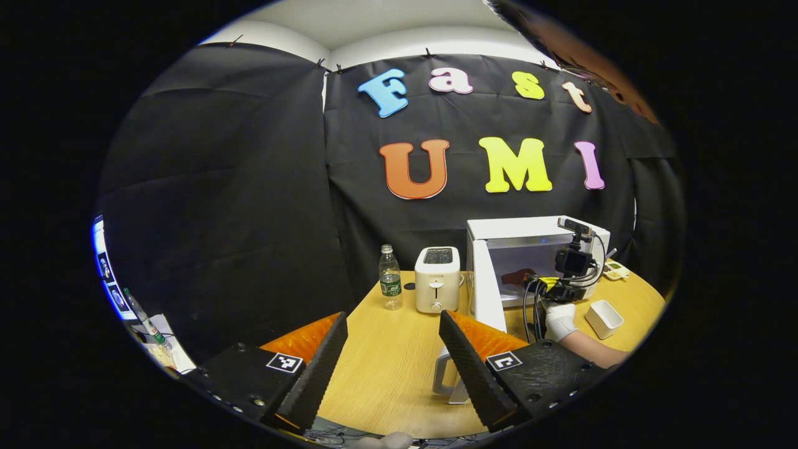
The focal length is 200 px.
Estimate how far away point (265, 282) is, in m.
0.593
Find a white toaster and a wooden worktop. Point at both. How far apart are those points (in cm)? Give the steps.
White toaster: at (437, 279), depth ≈ 46.7 cm
Wooden worktop: at (387, 362), depth ≈ 32.4 cm
Gap in the image plane ≈ 20.9 cm
Depth gap = 46.7 − 32.4 = 14.3 cm
Total distance = √(gap in the image plane² + depth gap²) = √(20.9² + 14.3²) = 25.3 cm
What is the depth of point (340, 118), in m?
0.786
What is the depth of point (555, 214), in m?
0.725
